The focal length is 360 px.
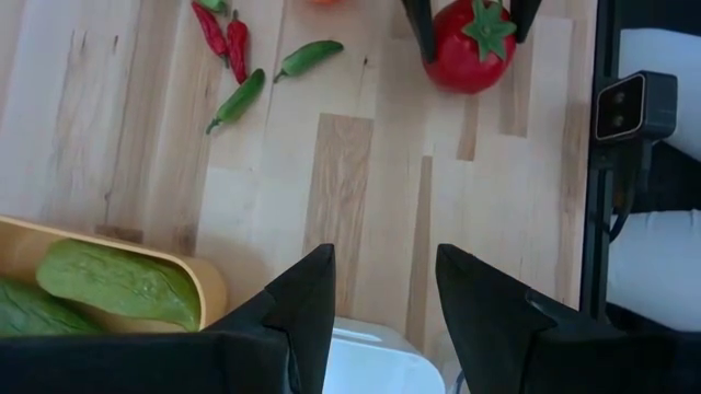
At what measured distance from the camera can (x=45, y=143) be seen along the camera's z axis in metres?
0.295

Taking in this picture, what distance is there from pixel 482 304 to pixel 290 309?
40 mm

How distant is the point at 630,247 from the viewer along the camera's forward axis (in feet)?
1.755

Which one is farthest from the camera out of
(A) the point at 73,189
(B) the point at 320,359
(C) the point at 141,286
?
(A) the point at 73,189

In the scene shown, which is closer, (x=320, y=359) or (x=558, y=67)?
(x=320, y=359)

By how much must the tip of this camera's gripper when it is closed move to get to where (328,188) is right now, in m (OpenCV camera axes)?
(-0.032, -0.029, 0.187)

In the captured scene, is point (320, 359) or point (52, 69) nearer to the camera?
point (320, 359)

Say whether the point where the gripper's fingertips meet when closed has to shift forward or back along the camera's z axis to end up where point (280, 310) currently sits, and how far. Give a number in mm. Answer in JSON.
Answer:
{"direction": "back", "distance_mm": 43}

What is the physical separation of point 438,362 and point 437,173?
0.156 metres

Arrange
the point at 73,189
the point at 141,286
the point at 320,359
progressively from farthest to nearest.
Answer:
1. the point at 73,189
2. the point at 141,286
3. the point at 320,359

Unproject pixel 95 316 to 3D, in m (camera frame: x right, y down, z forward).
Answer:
(-0.202, 0.091, 0.274)

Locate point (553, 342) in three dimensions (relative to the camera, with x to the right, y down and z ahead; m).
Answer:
(0.031, 0.022, 0.054)

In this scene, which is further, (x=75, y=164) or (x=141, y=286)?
(x=75, y=164)

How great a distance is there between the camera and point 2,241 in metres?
0.272

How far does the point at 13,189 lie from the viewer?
292mm

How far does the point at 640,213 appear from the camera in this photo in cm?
57.0

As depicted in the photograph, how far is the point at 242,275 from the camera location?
29.0 centimetres

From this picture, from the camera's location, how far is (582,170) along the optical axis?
0.989 feet

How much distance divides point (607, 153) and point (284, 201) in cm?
27.2

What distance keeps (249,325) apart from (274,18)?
12.15 inches

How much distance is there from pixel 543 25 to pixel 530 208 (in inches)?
6.40

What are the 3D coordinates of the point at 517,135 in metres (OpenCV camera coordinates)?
(0.140, -0.056, 0.303)

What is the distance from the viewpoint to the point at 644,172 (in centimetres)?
26.0

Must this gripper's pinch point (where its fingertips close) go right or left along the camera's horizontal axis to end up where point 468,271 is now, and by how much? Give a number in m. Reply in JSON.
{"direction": "right", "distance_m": 0.017}

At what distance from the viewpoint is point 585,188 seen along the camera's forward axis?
301 mm

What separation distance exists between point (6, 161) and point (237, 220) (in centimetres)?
20.0

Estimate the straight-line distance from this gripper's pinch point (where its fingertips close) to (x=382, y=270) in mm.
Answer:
188
